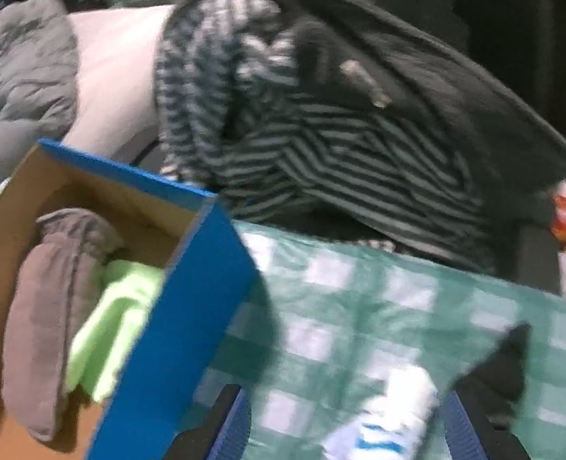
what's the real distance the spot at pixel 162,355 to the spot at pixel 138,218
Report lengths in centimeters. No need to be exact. Just about 18 cm.
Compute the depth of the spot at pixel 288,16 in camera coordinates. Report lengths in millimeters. Close to 407 mm.
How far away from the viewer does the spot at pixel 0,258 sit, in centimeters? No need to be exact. That's 33 cm.
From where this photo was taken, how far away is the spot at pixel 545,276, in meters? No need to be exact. About 0.35 m from the camera.
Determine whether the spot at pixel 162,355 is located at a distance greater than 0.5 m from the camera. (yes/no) No.
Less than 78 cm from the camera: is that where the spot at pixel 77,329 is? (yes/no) Yes.
